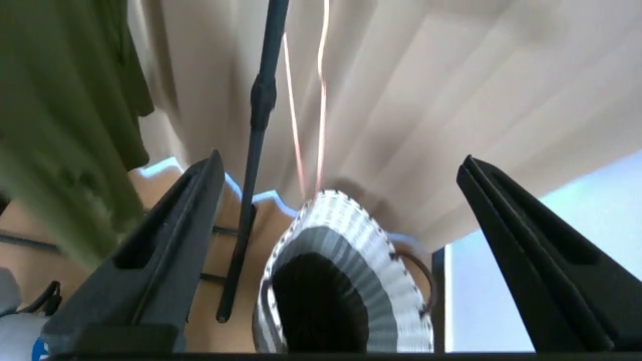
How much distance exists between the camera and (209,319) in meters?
0.938

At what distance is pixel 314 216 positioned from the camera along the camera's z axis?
0.863m

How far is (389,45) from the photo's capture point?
0.602 meters

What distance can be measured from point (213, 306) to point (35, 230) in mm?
570

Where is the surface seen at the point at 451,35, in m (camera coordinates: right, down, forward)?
(0.236, -0.256, 0.570)

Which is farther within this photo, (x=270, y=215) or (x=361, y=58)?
(x=270, y=215)

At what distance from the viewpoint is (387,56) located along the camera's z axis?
625 mm

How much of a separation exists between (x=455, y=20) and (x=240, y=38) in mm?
387

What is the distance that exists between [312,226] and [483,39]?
1.914 feet

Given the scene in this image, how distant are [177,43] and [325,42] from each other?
297 millimetres

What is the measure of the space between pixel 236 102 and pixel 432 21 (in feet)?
1.535

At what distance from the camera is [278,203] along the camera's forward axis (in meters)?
1.139

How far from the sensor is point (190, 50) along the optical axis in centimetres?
65.5

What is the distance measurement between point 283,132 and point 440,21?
47.7cm

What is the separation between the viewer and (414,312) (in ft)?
2.365

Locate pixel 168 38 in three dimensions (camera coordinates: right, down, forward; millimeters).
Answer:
(-295, -278, 633)

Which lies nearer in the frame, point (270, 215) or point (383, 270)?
point (383, 270)

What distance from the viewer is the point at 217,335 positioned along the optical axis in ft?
3.021

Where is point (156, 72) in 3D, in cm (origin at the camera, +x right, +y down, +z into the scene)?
(-36.2, -24.2, 72.5)

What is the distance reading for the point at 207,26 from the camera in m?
0.602

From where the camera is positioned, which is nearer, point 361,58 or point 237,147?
point 361,58
